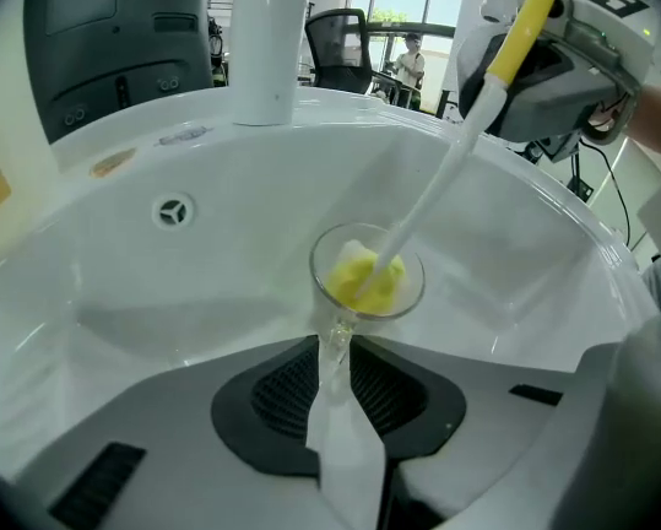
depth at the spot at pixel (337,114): 17.7cm
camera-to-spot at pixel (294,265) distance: 19.8cm
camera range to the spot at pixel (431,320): 20.0cm
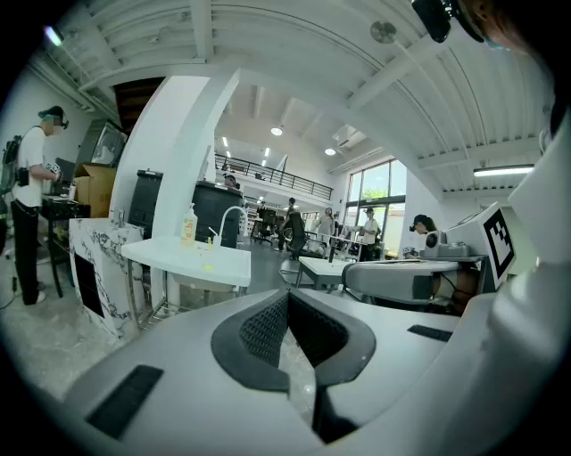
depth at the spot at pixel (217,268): 65.0cm
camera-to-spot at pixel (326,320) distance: 6.6cm
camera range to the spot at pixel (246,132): 548.0cm
